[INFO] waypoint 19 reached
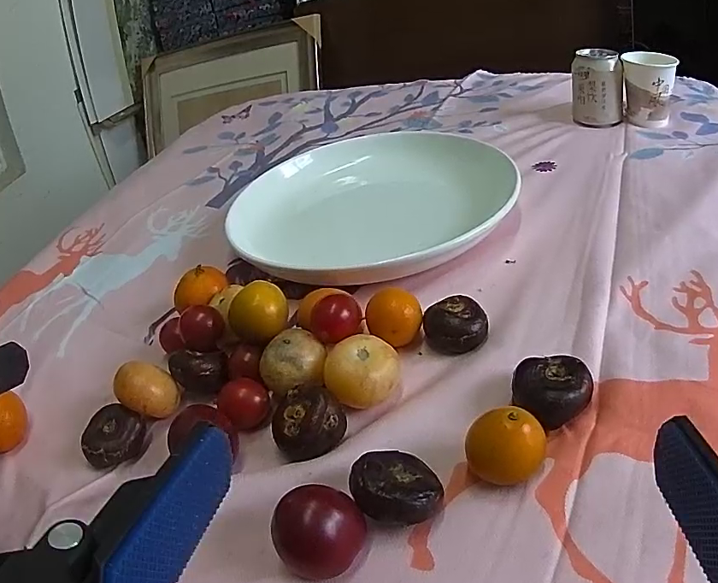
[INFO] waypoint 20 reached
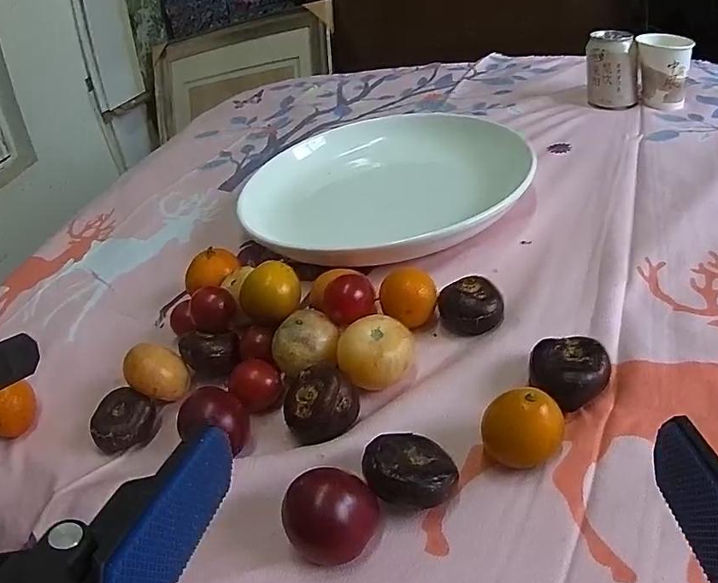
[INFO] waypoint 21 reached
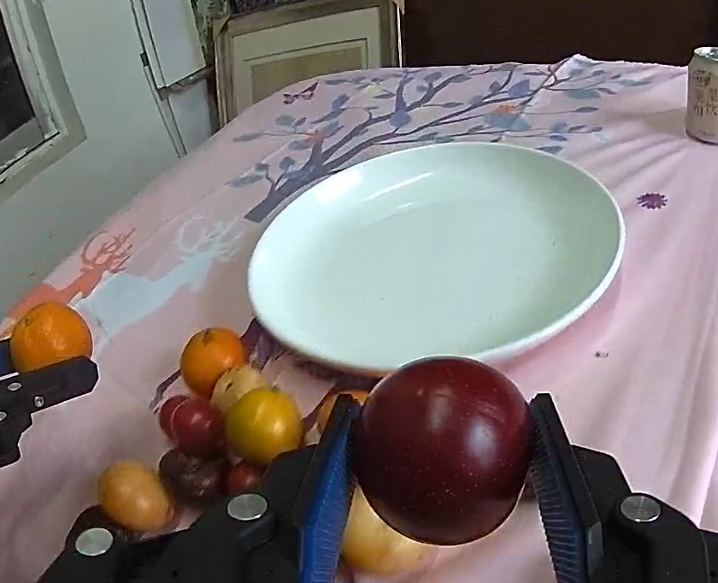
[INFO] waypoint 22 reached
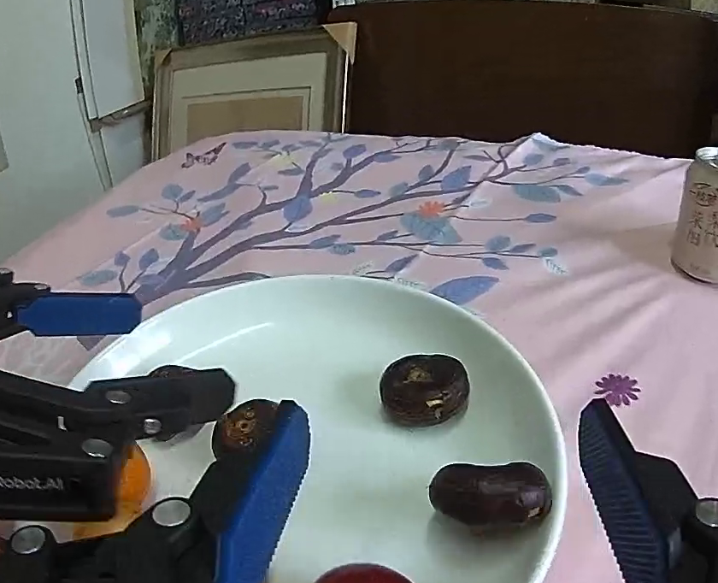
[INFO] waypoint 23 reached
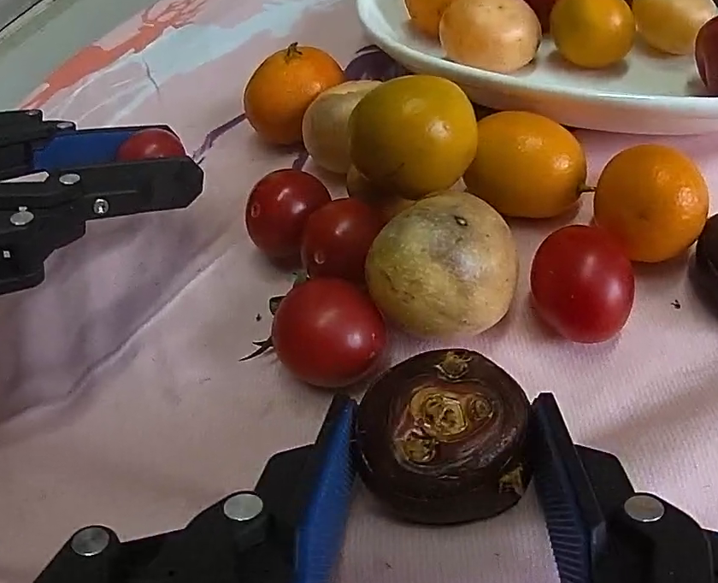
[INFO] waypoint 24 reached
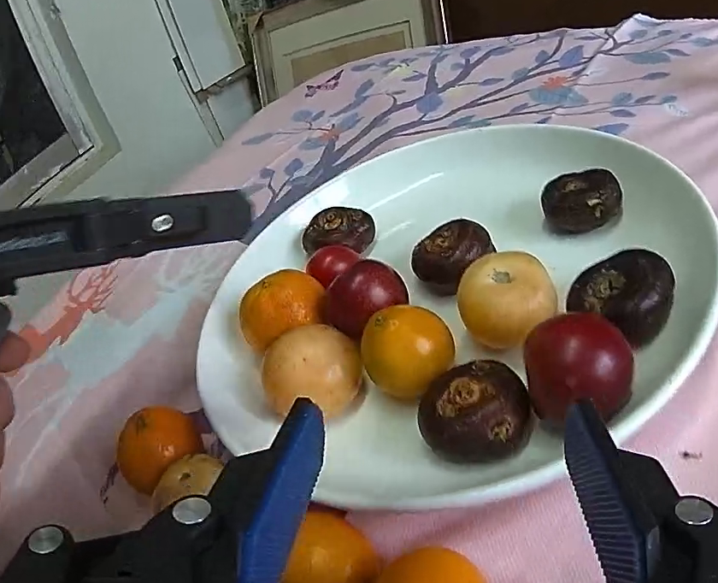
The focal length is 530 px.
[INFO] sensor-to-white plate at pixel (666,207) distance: 221mm
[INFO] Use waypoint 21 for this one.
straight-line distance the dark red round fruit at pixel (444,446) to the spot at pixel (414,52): 1391mm
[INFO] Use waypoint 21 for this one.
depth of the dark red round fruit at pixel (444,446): 99mm
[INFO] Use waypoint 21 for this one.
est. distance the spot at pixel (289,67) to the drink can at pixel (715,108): 1271mm
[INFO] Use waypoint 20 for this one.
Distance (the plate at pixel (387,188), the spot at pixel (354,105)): 308mm
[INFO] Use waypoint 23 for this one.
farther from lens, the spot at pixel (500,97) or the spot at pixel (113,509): The spot at pixel (500,97)
